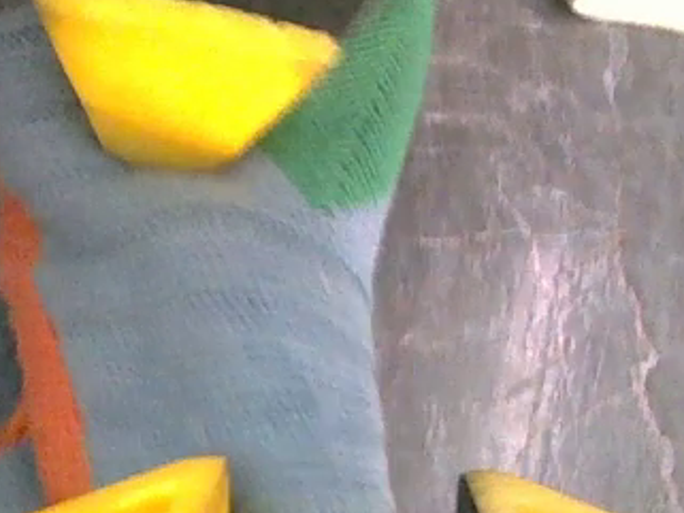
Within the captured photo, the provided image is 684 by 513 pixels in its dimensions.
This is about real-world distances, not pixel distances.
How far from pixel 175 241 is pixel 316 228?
0.02 m

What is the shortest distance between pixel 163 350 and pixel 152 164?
0.083ft

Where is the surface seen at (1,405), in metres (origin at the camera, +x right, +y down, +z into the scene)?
(-0.052, 0.023, 0.128)

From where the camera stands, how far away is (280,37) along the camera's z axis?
0.09 m

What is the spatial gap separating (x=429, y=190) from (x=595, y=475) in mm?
62

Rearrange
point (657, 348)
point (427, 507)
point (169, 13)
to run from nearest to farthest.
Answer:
1. point (169, 13)
2. point (427, 507)
3. point (657, 348)

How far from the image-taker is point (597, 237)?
6.82 inches

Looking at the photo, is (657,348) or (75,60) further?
(657,348)

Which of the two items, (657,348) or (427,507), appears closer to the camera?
(427,507)

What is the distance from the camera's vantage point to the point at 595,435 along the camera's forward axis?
16.0 cm

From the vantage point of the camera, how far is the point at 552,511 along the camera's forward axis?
81 millimetres

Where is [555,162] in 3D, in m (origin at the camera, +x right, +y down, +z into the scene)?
(0.045, -0.020, 0.176)

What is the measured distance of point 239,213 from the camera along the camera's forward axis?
11.0cm

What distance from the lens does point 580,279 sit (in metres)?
0.17

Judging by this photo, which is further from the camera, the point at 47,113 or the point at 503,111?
the point at 503,111

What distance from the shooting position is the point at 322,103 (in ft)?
0.38

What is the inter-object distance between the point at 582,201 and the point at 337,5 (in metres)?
0.10

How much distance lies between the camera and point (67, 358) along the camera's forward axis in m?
0.11

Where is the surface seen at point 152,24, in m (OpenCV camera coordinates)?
(-0.020, -0.025, 0.089)

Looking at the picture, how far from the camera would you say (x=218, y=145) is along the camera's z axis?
0.360 ft

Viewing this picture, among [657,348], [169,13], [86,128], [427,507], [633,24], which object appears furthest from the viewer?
[633,24]

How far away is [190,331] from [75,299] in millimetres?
18

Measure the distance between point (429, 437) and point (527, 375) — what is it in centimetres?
2.4
